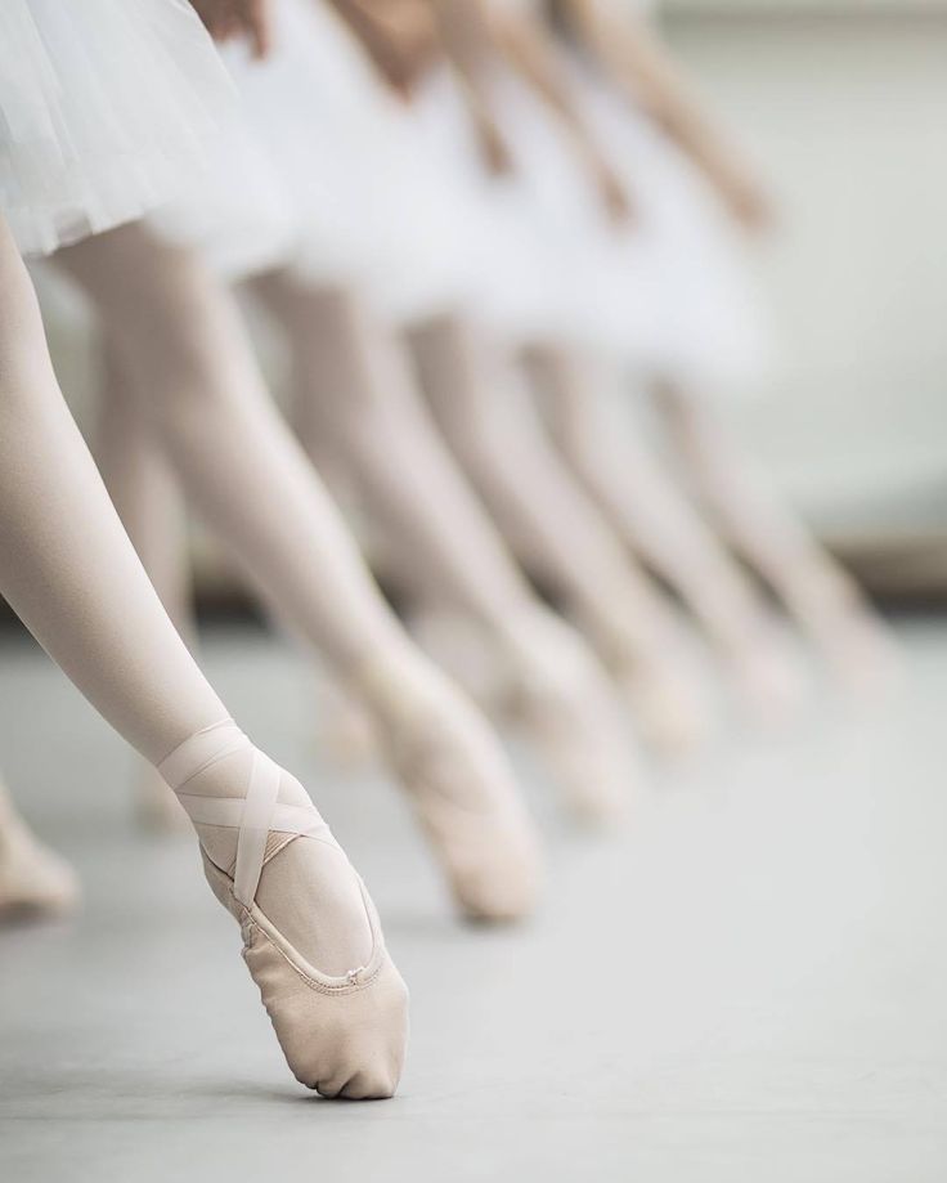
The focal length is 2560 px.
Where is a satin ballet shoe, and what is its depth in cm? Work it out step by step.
Position in the image: (288, 985)
Endpoints: (203, 730), (376, 1096)
Size in the image = √((376 − 203)² + (1096 − 730)²) = 405 px
True size ≈ 21.3 cm
Depth = focal length × true size / size in the image = 2560 × 21.3 / 405 = 134.6 cm
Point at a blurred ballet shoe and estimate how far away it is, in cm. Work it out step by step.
Position in the image: (456, 787)
Endpoints: (391, 663), (523, 915)
Size in the image = √((523 − 391)² + (915 − 663)²) = 284 px
True size ≈ 18.7 cm
Depth = focal length × true size / size in the image = 2560 × 18.7 / 284 = 168.6 cm
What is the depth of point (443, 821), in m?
1.689
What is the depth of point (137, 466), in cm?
209.5
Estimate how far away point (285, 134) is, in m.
1.911
